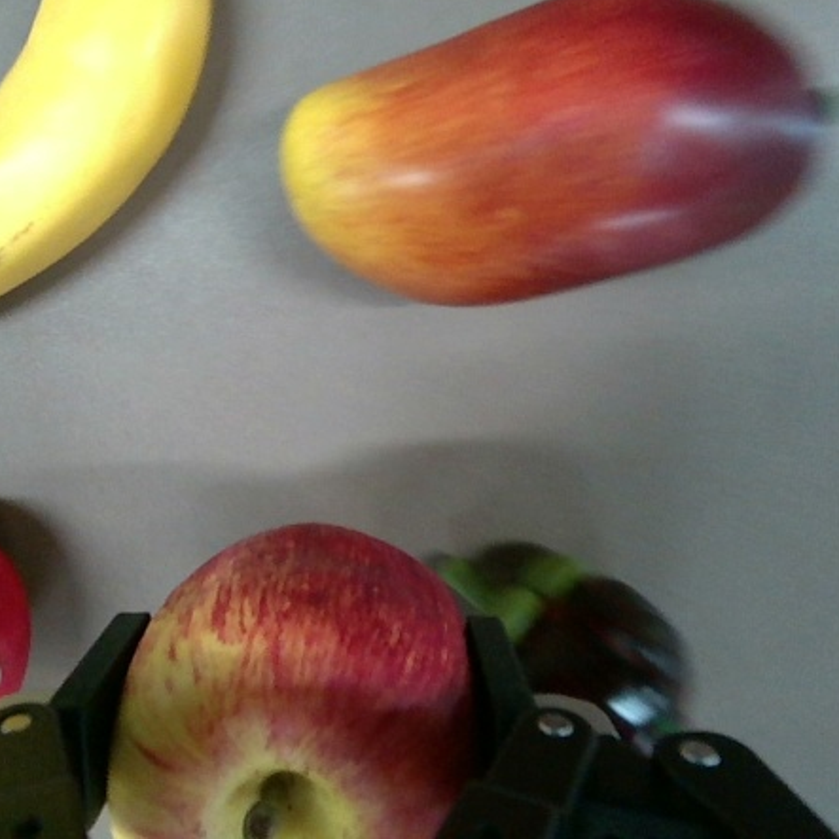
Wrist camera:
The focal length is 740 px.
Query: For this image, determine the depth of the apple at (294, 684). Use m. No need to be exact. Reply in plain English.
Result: Estimated at 0.12 metres.
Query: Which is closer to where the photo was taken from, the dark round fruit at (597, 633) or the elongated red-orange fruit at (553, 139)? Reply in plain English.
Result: It's the elongated red-orange fruit.
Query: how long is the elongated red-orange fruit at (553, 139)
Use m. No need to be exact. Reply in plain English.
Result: I'd guess 0.11 metres.
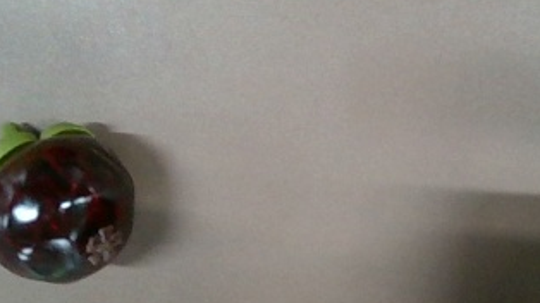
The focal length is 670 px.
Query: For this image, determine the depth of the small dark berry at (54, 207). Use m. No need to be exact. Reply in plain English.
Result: Estimated at 0.25 metres.
